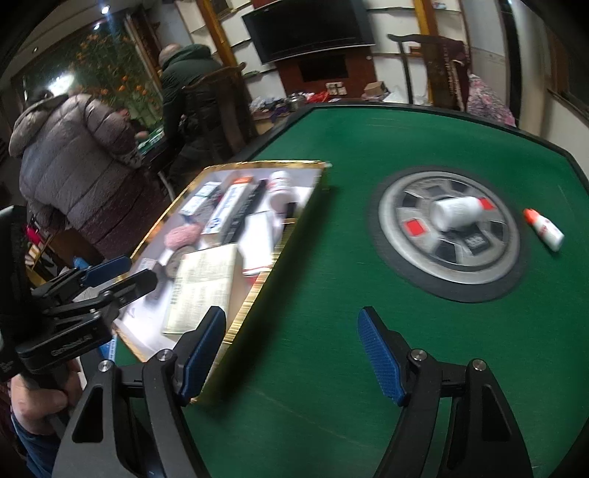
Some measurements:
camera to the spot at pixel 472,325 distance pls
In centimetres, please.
14.7 cm

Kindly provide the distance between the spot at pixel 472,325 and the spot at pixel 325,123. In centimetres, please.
52.7 cm

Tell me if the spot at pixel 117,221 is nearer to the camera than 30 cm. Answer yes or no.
no

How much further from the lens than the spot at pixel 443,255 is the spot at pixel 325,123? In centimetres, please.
30.1 cm

